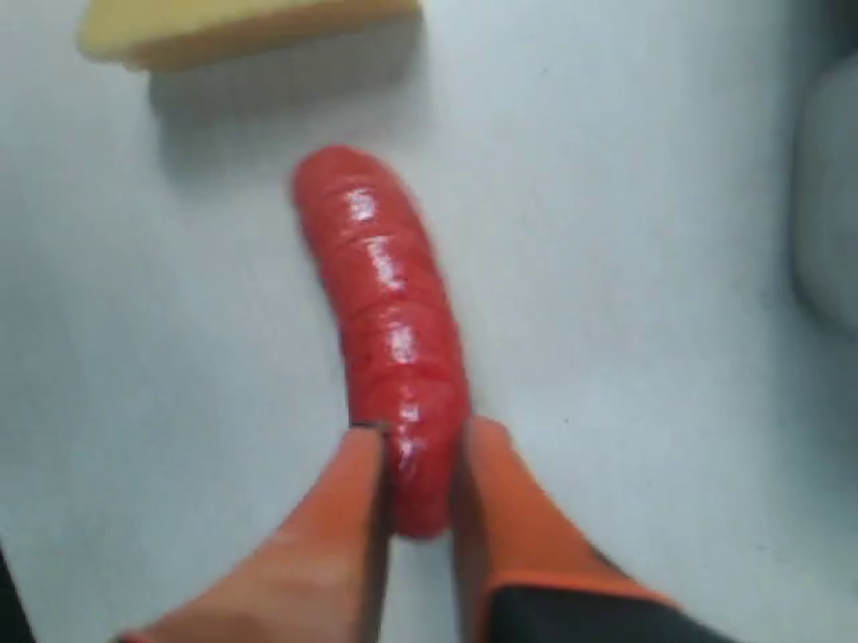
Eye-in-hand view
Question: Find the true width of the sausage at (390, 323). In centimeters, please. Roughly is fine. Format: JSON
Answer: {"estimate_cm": 3}

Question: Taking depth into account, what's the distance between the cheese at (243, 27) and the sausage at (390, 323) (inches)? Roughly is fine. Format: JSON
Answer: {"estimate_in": 3}

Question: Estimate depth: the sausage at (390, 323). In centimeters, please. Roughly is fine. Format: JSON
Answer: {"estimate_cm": 14}

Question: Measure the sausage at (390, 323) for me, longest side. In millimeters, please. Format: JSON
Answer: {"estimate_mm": 94}

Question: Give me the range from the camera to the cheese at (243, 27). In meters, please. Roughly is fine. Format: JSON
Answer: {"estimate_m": 0.14}

